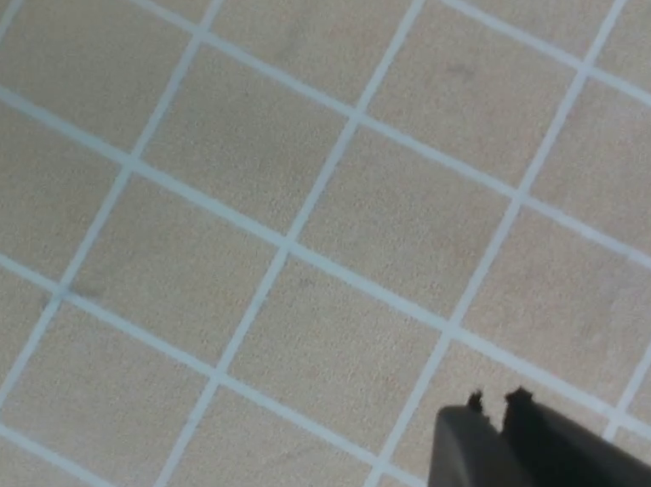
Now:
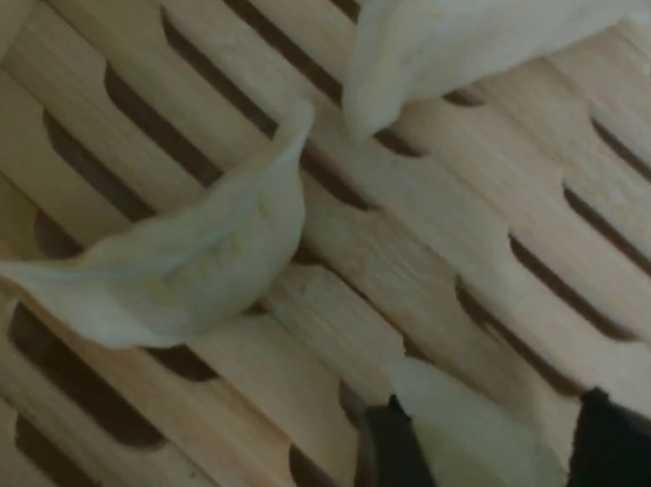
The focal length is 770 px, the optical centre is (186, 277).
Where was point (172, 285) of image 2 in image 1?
out of view
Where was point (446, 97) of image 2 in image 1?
out of view
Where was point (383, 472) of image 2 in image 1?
on the gripper
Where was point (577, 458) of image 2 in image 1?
on the gripper
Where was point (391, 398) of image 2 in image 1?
on the gripper
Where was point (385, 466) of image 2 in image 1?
on the gripper
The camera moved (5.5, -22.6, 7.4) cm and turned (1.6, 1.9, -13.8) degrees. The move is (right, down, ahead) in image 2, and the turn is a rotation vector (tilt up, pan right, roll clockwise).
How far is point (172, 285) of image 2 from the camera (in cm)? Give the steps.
In image 1: out of view, so can't triangulate
Estimated depth ≈ 11.6 cm
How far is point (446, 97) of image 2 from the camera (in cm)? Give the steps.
In image 1: out of view, so can't triangulate
Estimated depth ≈ 14.0 cm
